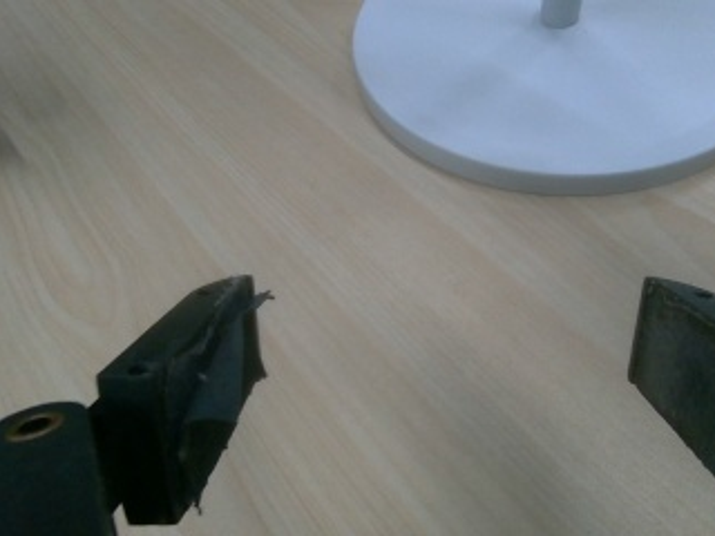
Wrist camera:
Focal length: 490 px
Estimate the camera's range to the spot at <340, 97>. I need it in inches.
9.6 in
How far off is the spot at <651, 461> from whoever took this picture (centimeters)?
13.9 cm
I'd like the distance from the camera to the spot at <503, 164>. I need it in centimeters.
19.2 cm
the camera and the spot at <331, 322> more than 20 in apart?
no
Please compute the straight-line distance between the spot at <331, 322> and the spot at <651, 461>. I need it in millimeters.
114 mm
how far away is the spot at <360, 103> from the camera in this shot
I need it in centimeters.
23.8 cm
